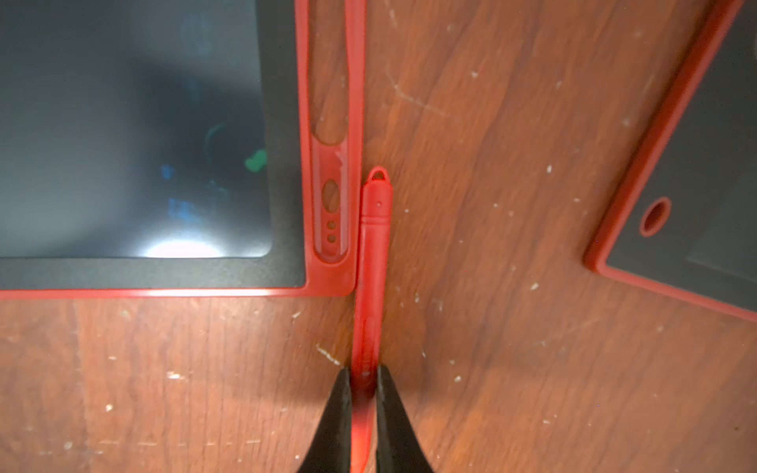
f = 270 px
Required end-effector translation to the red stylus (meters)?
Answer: The fingertips need to go 0.001 m right, 0.065 m up and 0.008 m forward.
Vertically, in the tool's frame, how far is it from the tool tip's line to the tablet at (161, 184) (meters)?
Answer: The tablet at (161, 184) is 0.068 m up.
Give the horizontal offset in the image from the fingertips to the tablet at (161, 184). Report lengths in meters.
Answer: For the tablet at (161, 184): 0.055 m left.
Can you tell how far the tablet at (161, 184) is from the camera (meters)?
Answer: Somewhere near 0.069 m.
